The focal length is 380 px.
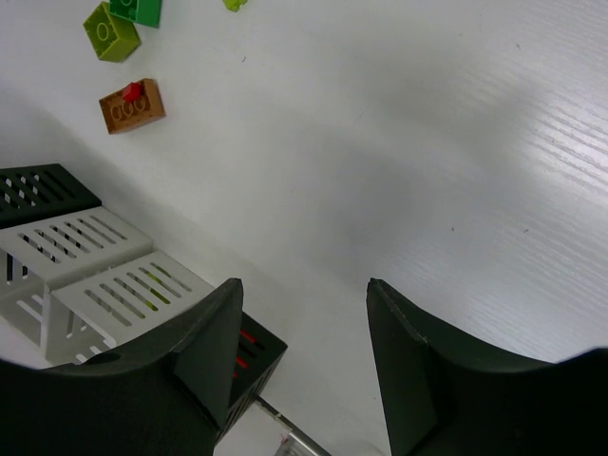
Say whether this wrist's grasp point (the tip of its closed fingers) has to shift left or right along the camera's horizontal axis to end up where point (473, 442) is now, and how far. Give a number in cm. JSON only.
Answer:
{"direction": "right", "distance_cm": 2.9}

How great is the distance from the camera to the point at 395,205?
251 mm

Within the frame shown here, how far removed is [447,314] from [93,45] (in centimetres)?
34.9

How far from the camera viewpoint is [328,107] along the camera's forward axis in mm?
255

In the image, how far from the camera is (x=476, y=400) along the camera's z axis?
0.054 m

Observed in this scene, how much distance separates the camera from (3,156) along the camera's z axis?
17.70 inches

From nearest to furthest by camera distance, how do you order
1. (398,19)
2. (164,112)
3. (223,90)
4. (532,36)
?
1. (532,36)
2. (398,19)
3. (223,90)
4. (164,112)

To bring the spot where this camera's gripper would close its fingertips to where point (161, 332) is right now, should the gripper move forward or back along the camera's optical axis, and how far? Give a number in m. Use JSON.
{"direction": "back", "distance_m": 0.057}

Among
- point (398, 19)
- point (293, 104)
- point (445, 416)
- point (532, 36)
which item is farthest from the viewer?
point (293, 104)

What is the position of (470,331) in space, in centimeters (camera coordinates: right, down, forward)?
(10.8, 6.6, 25.0)

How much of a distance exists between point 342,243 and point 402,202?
5.4cm

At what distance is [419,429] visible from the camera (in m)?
0.081

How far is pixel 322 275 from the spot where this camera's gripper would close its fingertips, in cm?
14.3

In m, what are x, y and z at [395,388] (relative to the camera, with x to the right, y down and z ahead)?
(0.024, 0.043, 0.103)

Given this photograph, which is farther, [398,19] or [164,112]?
[164,112]

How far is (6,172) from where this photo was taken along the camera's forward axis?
35.4cm

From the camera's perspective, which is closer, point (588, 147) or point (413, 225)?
point (588, 147)

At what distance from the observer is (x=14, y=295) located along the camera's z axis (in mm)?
340

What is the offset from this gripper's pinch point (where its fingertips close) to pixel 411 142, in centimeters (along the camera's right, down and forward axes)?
(6.7, -7.9, 8.7)

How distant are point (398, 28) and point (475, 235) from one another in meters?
0.134

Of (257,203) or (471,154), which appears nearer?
(471,154)

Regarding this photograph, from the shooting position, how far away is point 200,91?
0.297 meters

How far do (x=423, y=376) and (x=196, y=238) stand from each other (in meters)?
0.294

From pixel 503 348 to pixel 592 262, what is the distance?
75 mm

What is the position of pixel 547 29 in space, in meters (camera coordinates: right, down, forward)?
(0.123, -0.105, 0.192)

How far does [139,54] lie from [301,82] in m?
0.158

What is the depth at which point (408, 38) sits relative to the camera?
222mm
